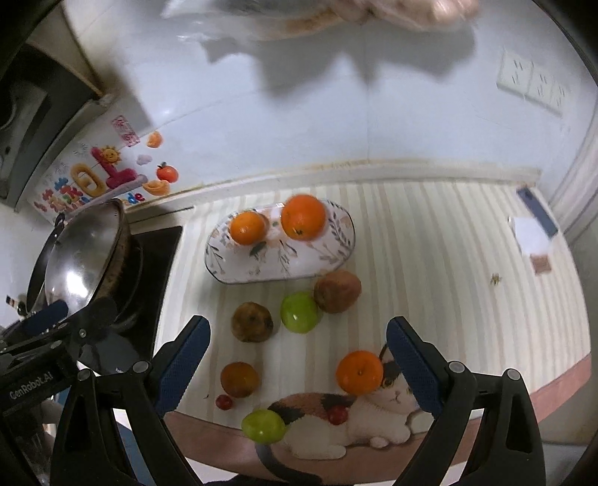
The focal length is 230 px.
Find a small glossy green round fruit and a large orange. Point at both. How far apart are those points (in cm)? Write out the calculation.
Small glossy green round fruit: pixel (262, 425), depth ≈ 24.3 cm
Large orange: pixel (304, 213), depth ≈ 36.0 cm
Offset in the image plane ≈ 29.7 cm
Depth offset = 36.0 − 24.3 = 11.7 cm
Distance = √(offset in the image plane² + depth offset²) = √(29.7² + 11.7²) = 31.9 cm
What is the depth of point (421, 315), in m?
0.318
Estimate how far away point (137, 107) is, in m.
0.292
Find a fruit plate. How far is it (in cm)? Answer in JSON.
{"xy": [279, 257], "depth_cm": 41.1}
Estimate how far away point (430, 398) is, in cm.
6.1
